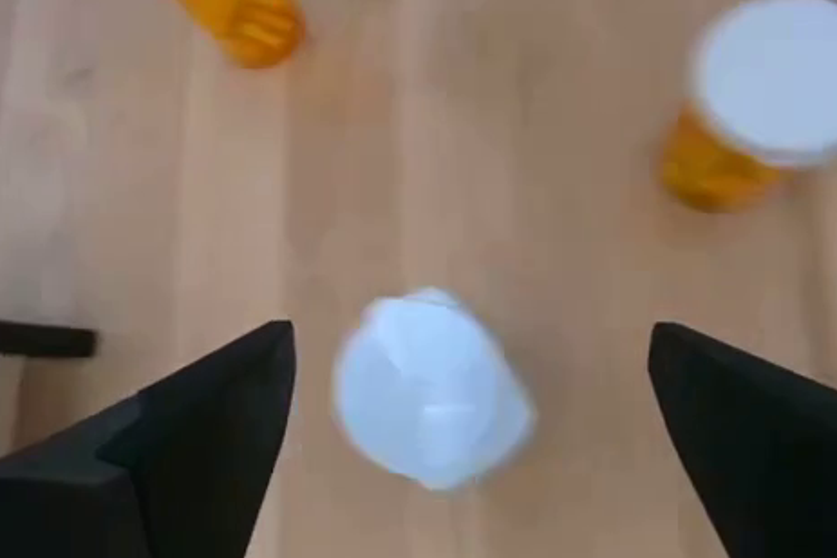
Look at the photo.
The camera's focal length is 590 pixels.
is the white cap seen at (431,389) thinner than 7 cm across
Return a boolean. True
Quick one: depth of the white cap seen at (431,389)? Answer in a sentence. It's about 12.8 cm away.
